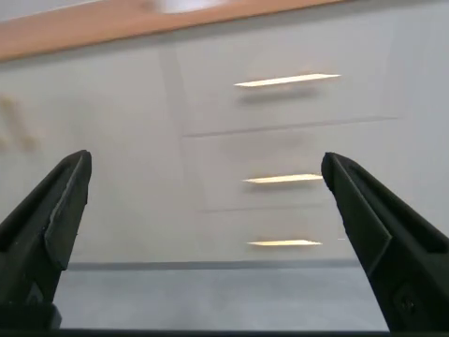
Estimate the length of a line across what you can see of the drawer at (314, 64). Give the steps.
Physical size ≈ 36.9 cm
Opposite edges: (181, 77), (402, 57)
Size in pixels = √((402 - 181)² + (77 - 57)²) = 222 px
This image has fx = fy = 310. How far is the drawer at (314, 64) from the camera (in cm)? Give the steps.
Distance from the camera = focal length · physical size / size in pixels = 310 · 36.9 / 222 = 51.5 cm
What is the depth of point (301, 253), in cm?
80.9
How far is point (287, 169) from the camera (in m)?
0.65
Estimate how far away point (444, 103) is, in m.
0.53
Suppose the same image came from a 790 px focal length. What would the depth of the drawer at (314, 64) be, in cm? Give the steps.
Distance from the camera = focal length · physical size / size in pixels = 790 · 36.9 / 222 = 131.3 cm
